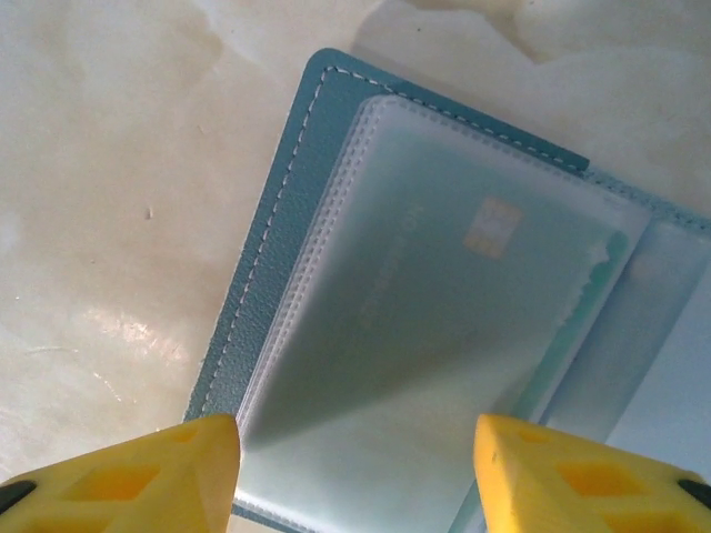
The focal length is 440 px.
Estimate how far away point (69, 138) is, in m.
0.090
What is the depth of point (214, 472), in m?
0.078
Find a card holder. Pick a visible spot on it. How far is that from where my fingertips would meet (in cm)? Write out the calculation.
Where the fingertips would meet: at (358, 436), depth ≈ 9.3 cm
Card holder: at (436, 258), depth ≈ 9.0 cm
Forward = object depth − fingertip depth = 9.0 − 9.3 = -0.3 cm
Right of the fingertips ≈ 1.6 cm
Down from the fingertips ≈ -3.8 cm
Distance = √(forward² + right² + down²) = √((-0.3)² + 1.6² + (-3.8)²) = 4.1 cm
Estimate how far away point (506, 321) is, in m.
0.092
